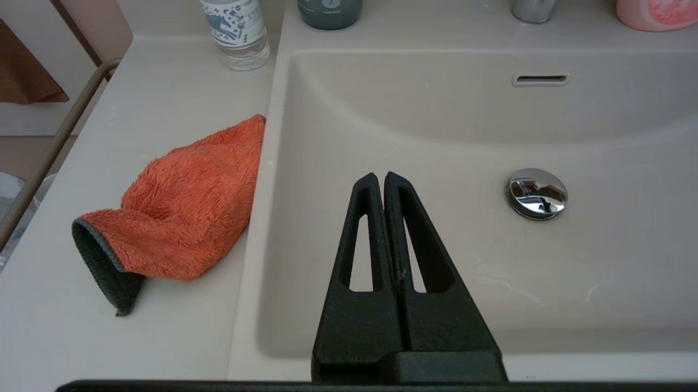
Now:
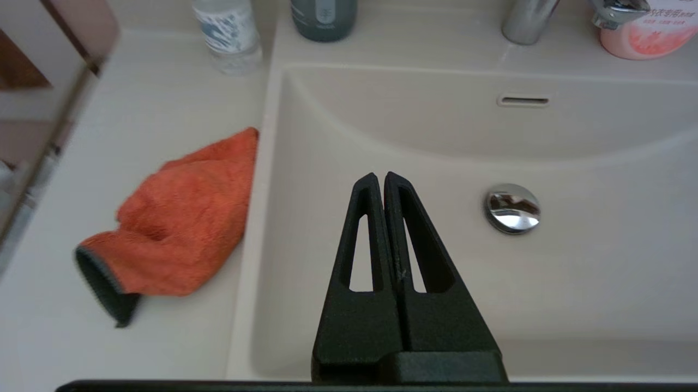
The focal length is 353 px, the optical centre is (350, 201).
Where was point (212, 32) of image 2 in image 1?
[219, 25]
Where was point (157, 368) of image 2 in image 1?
[161, 359]
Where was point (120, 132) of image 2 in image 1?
[130, 128]
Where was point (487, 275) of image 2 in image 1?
[512, 258]
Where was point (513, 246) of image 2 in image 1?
[539, 234]
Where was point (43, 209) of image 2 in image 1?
[52, 203]
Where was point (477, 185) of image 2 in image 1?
[496, 170]
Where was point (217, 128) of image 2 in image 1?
[226, 121]
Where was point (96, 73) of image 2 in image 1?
[108, 76]
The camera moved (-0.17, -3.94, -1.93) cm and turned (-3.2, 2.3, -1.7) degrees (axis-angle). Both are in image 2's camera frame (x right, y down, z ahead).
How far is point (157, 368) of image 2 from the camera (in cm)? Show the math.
In image 1: (161, 359)
Lens distortion: small
With the camera's turn undone = (161, 359) rotated by (3.2, -2.3, 1.7) degrees = (143, 333)
Shift in y = 333 - 368 = -35 px
Pixels from centre = 333 - 201 = 132 px
Depth = (focal length * move down - pixels from centre * move ahead) / shift = (353 * (-3.94) - 132 * (-1.93)) / (-35) = (-1390.82 - (-254.76)) / (-35) = -1136.06 / (-35) = 32.5 cm
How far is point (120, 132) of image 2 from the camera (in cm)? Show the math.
In image 1: (130, 128)
Lens distortion: small
With the camera's turn undone = (130, 128) rotated by (3.2, -2.3, 1.7) degrees = (109, 98)
Shift in y = 98 - 132 = -34 px
Pixels from centre = 98 - 201 = -103 px
Depth = (focal length * move down - pixels from centre * move ahead) / shift = (353 * (-3.94) - (-103) * (-1.93)) / (-34) = (-1390.82 - 198.79) / (-34) = -1589.61 / (-34) = 46.8 cm
